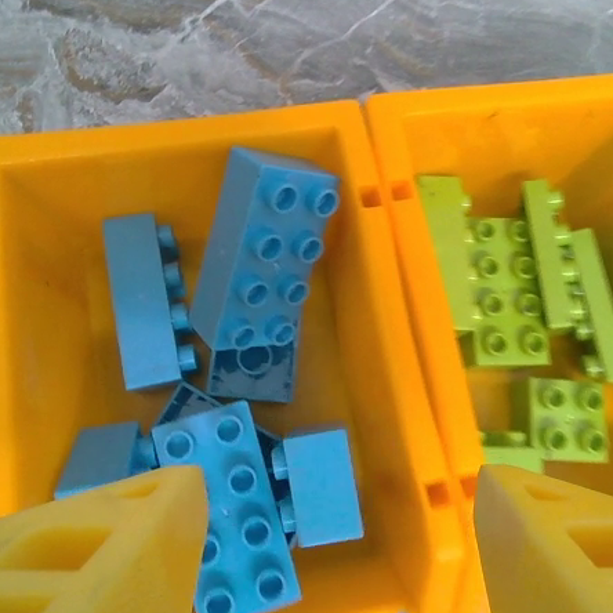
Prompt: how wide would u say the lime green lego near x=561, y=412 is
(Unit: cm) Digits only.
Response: 3.6

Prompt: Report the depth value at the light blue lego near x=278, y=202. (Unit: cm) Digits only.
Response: 16.3

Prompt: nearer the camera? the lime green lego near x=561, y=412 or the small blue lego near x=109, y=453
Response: small blue lego

